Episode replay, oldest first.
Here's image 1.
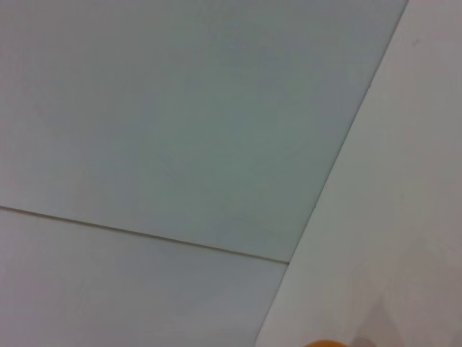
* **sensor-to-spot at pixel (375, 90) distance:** 37.3 centimeters
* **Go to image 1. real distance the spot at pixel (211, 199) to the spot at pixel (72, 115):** 15.3 centimeters
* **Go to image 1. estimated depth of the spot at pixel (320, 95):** 39.1 centimeters
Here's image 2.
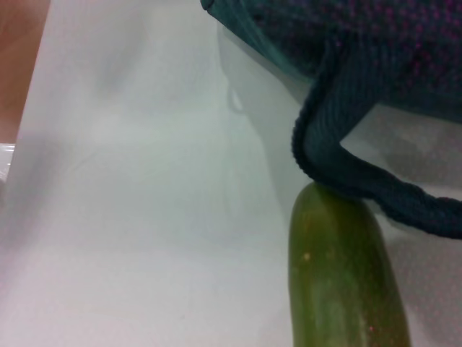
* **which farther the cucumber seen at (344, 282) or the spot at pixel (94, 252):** The spot at pixel (94, 252)
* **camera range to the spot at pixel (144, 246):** 22.8 centimeters
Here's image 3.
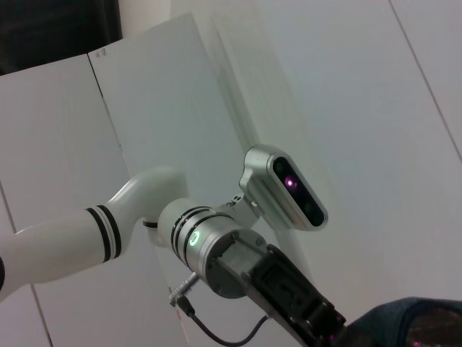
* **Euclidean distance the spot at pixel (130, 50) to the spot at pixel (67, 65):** 18.5 centimeters
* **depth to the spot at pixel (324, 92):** 75.7 centimeters
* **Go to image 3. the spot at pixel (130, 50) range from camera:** 125.8 centimeters
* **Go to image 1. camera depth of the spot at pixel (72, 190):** 43.3 centimeters
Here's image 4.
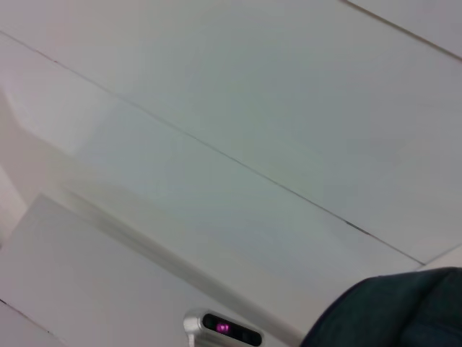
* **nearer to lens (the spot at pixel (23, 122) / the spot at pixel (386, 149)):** The spot at pixel (386, 149)
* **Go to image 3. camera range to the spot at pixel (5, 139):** 122.9 centimeters
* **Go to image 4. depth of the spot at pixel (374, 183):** 65.7 centimeters
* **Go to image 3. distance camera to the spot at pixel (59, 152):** 122.0 centimeters
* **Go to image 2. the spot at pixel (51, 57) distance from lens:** 26.5 centimeters
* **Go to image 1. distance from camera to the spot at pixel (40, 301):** 50.2 centimeters
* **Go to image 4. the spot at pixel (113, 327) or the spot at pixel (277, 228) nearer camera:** The spot at pixel (277, 228)
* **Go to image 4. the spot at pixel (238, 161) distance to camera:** 76.0 centimeters
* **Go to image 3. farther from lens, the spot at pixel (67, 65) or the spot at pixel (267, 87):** The spot at pixel (67, 65)
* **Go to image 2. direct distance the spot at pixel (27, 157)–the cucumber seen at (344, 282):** 18.7 centimeters
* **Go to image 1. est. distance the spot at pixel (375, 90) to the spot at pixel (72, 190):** 29.8 centimeters
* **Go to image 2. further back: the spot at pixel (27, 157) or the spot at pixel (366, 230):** The spot at pixel (27, 157)
